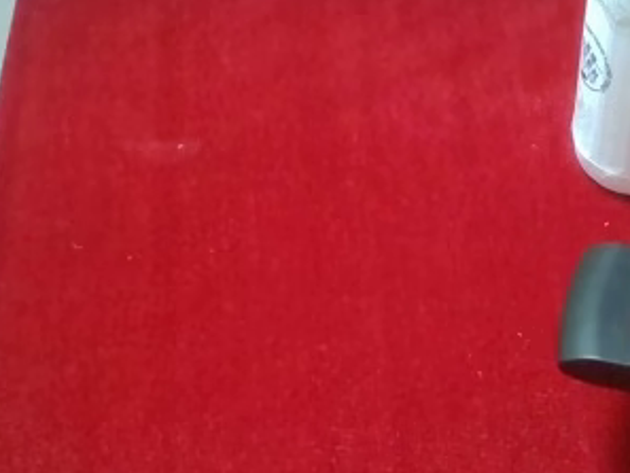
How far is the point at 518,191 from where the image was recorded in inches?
17.56

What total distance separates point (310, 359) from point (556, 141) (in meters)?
0.125

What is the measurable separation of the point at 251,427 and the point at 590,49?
162mm

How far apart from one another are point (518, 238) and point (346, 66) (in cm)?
10.3

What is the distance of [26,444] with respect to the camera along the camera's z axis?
39.8 centimetres

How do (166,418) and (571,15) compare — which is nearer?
(166,418)

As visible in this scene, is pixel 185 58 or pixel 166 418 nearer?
pixel 166 418

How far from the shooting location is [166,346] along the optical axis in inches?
16.39

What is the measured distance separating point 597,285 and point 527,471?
6.4cm

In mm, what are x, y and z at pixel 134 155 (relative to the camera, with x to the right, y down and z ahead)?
(-64, -29, 469)

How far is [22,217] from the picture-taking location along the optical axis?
455 millimetres

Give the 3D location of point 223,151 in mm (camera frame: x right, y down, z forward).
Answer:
(-33, -30, 468)

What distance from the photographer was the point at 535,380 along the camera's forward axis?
39.6 centimetres

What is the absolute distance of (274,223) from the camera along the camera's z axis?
0.445 m

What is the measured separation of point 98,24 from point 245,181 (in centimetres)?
10.2

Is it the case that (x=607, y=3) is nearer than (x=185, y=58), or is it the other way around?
(x=607, y=3)

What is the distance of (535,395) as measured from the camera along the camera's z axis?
0.392 m

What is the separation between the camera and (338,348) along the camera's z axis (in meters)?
0.410

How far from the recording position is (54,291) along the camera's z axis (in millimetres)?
434

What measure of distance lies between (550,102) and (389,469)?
0.163 m

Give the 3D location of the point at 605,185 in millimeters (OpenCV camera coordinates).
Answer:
(100, -18, 443)
